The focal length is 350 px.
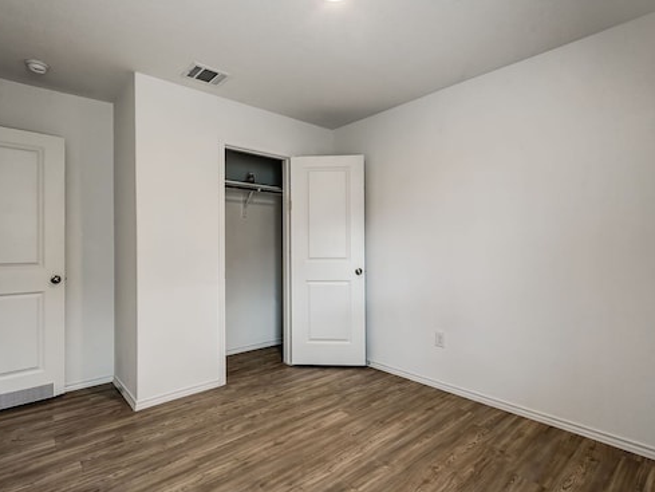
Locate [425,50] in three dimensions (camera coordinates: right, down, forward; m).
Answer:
(0.63, -1.28, 2.34)

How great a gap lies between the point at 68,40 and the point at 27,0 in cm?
35

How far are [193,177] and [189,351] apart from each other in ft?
4.52

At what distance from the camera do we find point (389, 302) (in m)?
3.32

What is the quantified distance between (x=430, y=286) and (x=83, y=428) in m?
2.70

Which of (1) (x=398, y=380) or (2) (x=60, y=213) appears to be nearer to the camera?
(2) (x=60, y=213)

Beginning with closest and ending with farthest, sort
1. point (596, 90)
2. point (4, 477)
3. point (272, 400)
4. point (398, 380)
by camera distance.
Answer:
point (4, 477)
point (596, 90)
point (272, 400)
point (398, 380)

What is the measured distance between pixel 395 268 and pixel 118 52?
2681 mm

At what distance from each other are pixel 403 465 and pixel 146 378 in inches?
71.7

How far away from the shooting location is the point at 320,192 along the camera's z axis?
3.41 meters

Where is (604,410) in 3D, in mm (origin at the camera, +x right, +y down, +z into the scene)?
(1617, 967, 2201)

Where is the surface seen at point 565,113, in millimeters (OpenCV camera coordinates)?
(1495, -840, 2334)

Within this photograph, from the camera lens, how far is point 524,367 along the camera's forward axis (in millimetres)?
2511

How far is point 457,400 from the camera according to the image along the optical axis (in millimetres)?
2751

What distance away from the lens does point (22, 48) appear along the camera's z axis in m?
2.07

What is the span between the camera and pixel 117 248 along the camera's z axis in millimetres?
2850

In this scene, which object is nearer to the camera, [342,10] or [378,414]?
[342,10]

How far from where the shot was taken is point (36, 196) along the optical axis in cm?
248

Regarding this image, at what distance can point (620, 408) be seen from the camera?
215 centimetres

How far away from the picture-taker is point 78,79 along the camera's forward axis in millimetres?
2487

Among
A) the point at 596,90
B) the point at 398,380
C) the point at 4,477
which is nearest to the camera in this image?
the point at 4,477

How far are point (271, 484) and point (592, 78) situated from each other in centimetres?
291

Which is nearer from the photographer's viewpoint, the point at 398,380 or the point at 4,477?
the point at 4,477
